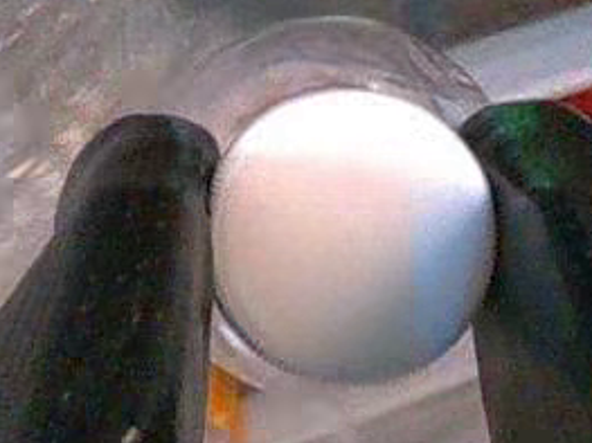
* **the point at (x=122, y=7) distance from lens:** 7.3 inches.
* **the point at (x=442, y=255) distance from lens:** 3.5 inches.
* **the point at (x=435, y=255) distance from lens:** 3.5 inches.
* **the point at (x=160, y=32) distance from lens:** 7.6 inches.
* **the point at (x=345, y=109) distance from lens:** 3.5 inches.
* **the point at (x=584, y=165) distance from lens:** 3.3 inches.
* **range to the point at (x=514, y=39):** 14.2 inches.
